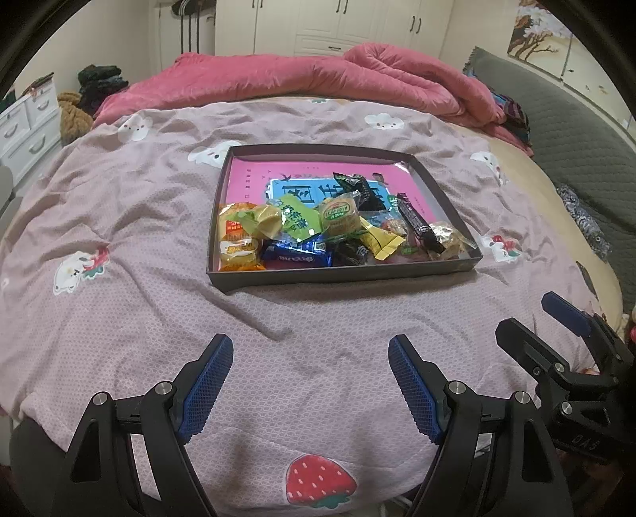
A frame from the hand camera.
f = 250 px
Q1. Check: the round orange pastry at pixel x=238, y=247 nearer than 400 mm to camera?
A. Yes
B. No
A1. A. Yes

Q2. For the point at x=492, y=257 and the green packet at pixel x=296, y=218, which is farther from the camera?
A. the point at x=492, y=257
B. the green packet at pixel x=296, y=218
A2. A. the point at x=492, y=257

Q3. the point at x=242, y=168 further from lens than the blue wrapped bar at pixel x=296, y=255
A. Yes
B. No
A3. A. Yes

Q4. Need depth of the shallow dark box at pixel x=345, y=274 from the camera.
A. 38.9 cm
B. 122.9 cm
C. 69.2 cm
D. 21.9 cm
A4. D. 21.9 cm

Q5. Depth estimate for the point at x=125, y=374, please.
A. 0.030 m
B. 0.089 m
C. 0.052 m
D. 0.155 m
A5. D. 0.155 m

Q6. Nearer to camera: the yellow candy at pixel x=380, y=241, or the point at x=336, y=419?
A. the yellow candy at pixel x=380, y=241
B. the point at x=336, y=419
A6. B. the point at x=336, y=419

